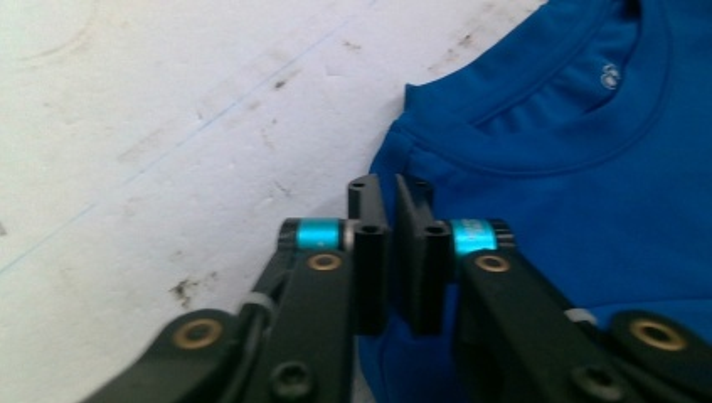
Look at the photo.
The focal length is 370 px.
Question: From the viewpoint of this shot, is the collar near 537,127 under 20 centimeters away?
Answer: yes

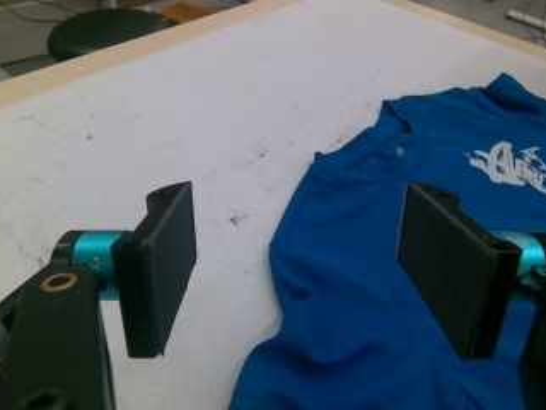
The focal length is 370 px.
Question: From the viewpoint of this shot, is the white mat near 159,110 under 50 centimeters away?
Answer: yes

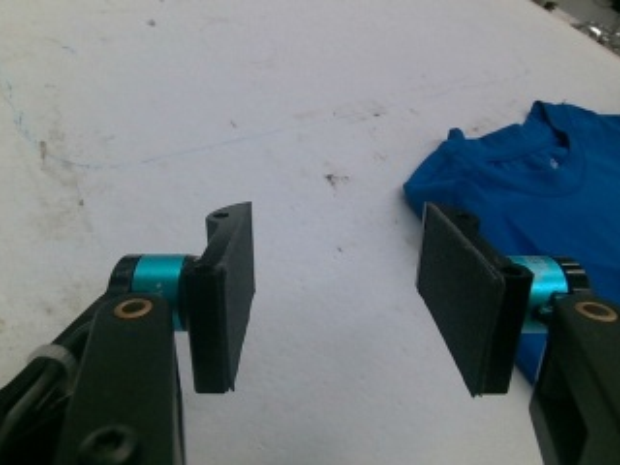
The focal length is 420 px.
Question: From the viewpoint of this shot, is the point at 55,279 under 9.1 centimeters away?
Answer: no

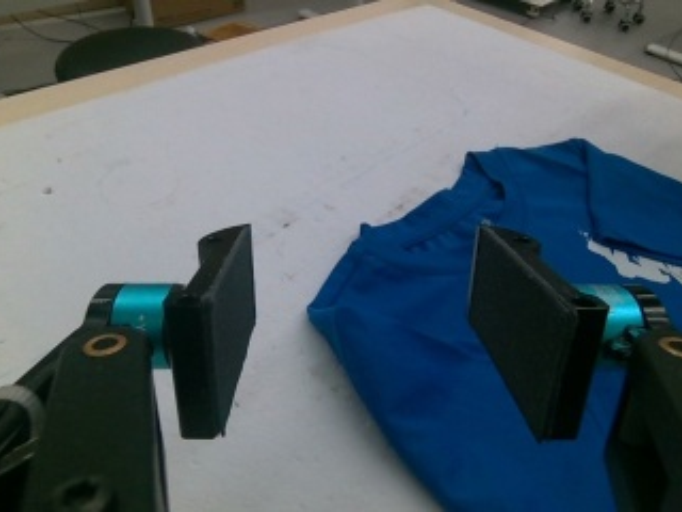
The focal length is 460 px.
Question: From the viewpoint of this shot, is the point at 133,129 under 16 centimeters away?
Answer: no

